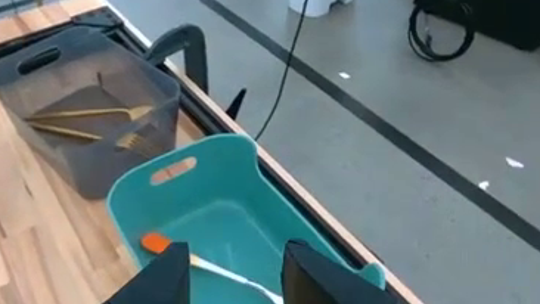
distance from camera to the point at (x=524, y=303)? 1.40 metres
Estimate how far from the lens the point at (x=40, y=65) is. 0.54 metres
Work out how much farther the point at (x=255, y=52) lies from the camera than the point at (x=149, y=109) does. 1.75 metres
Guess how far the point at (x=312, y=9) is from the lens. 2.44 metres
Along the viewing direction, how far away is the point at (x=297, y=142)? 1.79 metres
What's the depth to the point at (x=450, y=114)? 1.96 metres
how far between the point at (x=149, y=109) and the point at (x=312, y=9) 2.11 metres
